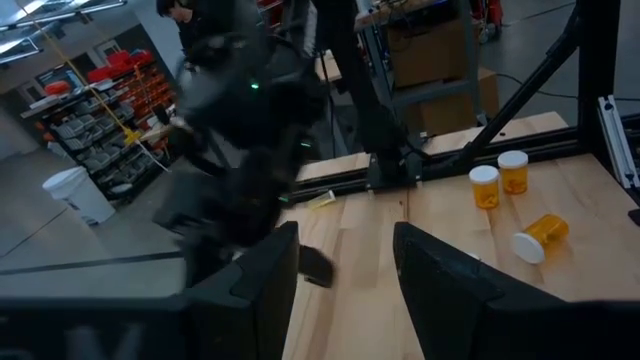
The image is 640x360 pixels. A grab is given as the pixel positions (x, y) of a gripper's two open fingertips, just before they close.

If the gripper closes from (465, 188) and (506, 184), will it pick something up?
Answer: Yes

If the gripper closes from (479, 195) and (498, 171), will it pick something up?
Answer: No

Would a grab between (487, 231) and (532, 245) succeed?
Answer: No

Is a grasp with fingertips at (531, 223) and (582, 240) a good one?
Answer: Yes

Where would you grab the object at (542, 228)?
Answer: [[496, 242], [567, 251]]

